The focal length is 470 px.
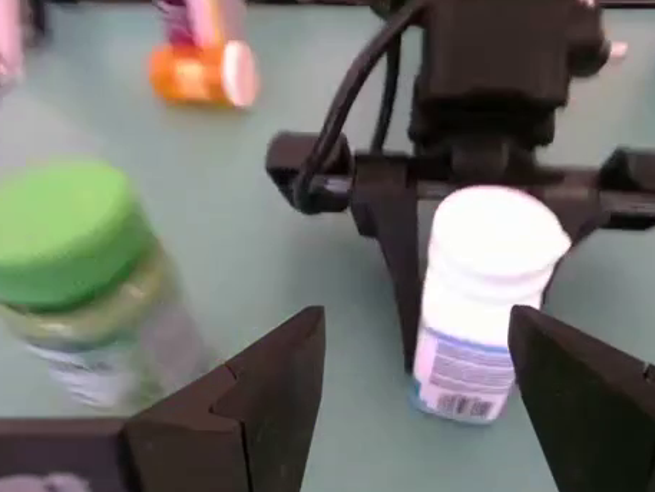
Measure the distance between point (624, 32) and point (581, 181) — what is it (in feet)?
1.268

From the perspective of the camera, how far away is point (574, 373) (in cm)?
7.4

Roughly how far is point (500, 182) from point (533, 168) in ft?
0.051

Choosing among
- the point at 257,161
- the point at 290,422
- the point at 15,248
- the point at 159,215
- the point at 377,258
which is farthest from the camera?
the point at 257,161

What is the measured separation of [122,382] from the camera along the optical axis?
157 millimetres

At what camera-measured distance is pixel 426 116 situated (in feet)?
0.569

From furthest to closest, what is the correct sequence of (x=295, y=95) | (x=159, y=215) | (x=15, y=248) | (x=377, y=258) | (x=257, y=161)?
(x=295, y=95) → (x=257, y=161) → (x=159, y=215) → (x=377, y=258) → (x=15, y=248)

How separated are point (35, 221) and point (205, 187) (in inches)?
6.34

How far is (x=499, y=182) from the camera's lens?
186 millimetres

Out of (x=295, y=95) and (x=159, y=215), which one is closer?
(x=159, y=215)

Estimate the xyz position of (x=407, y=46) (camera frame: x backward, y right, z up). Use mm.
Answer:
(-416, 74, 182)

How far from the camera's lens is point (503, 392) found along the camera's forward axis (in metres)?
0.158

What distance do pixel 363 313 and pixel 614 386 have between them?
6.17 inches

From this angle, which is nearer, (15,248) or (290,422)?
(290,422)

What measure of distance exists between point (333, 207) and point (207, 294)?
74 mm

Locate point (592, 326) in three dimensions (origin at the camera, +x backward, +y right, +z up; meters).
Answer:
(-0.207, 0.125, -0.038)

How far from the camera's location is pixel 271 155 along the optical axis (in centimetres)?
19.6

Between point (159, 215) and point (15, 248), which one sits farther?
point (159, 215)

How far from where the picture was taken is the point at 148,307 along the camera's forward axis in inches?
5.85

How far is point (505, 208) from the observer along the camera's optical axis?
142 mm

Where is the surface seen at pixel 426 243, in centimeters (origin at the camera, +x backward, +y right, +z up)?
(-24.6, 5.4, 0.2)

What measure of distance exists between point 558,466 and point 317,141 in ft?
0.448

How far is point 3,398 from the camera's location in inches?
7.69
